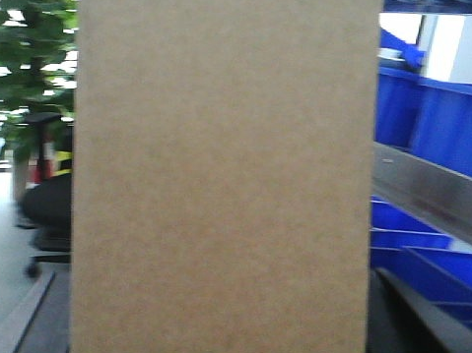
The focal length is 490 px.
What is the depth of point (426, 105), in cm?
95.0
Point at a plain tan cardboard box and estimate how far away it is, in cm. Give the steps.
Location: (229, 186)
Edge pixels: (74, 182), (370, 189)
Size in pixels = sqrt((370 - 74)**2 + (189 - 182)**2) = 296 px
Real size ~ 4.9 cm
Depth = focal length * real size / size in pixels = 490 * 4.9 / 296 = 8.1 cm
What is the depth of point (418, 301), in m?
0.090
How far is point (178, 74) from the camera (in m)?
0.084
